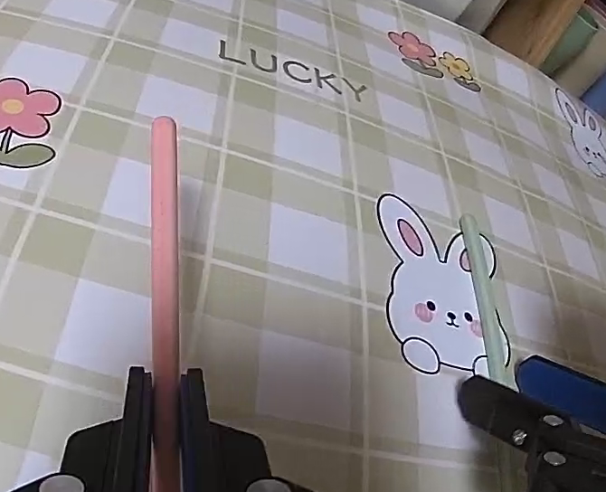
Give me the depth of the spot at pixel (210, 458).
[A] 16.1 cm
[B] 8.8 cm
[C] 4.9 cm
B
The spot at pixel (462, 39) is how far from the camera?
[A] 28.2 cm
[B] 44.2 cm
B
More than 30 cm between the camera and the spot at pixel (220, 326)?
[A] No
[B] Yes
A
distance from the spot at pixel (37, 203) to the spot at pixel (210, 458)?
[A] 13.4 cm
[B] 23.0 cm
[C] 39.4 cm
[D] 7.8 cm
A
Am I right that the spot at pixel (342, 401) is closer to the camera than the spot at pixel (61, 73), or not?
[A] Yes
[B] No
A
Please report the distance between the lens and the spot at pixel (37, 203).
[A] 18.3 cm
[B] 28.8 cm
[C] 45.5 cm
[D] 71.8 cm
A
